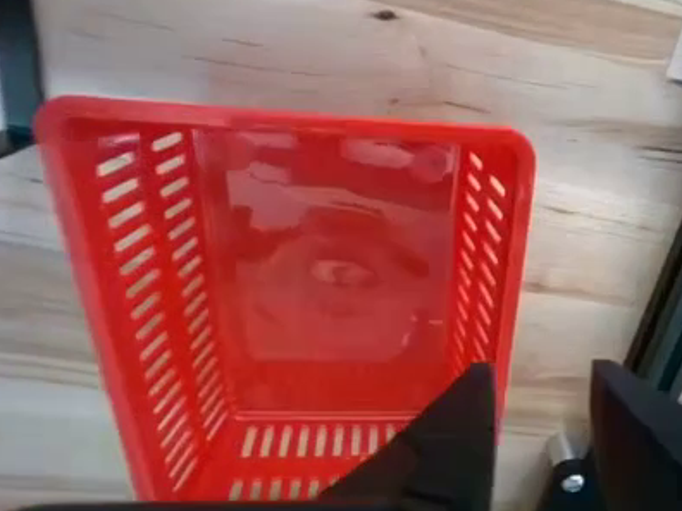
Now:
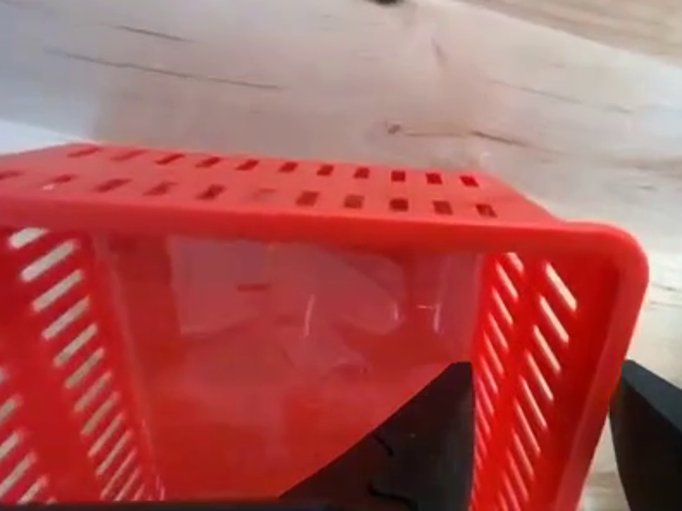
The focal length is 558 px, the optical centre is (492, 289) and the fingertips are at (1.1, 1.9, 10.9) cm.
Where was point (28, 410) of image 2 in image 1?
[164, 280]
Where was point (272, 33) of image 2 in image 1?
[317, 40]
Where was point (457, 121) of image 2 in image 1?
[435, 95]
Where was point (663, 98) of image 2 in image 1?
[574, 77]
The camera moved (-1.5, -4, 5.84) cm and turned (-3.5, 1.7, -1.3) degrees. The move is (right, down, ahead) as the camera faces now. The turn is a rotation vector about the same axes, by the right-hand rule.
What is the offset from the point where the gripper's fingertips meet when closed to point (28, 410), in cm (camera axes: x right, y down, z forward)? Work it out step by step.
Match in image 1: (164, 280)
Lens distortion: small
Without the rotation = (164, 280) rotated by (3.5, -1.7, 1.3) degrees = (141, 238)
Shift in y = 238 − 410 = -172 px
Pixels from centre = 238 − 289 = -51 px
Depth = (focal length × move down − pixels from centre × move ahead) ÷ shift = (558 × (-4) − (-51) × 5.84) ÷ (-172) = (-2232 − (-297.84)) ÷ (-172) = -1934.16 ÷ (-172) = 11.2 cm
Right of the camera ≈ -9.5 cm
Down from the camera ≈ 2.5 cm
From the fingertips = (right, down, depth) − fingertips = (-9.5, 2.5, 11.2) − (1.1, 1.9, 10.9) = (-10.6, 0.6, 0.3) cm
If I closed now, would that point be between the fingertips? no
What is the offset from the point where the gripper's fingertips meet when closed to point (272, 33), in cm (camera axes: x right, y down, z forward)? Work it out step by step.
Match in image 1: (317, 40)
Lens distortion: small
Without the rotation = (317, 40) rotated by (3.5, -1.7, 1.3) degrees = (299, -9)
Shift in y = -9 − 33 = -42 px
Pixels from centre = -9 − 289 = -298 px
Depth = (focal length × move down − pixels from centre × move ahead) ÷ shift = (558 × (-4) − (-298) × 5.84) ÷ (-42) = (-2232 − (-1740.32)) ÷ (-42) = -491.68 ÷ (-42) = 11.7 cm
Right of the camera = (x − centre x) × depth ÷ focal length = (272 − 492) × 11.7 ÷ 558 = -4.6 cm
Down from the camera = (y − centre y) × depth ÷ focal length = (33 − 289) × 11.7 ÷ 558 = -5.4 cm
From the fingertips = (right, down, depth) − fingertips = (-4.6, -5.4, 11.7) − (1.1, 1.9, 10.9) = (-5.7, -7.3, 0.8) cm
If I closed now, would that point be between the fingertips? no
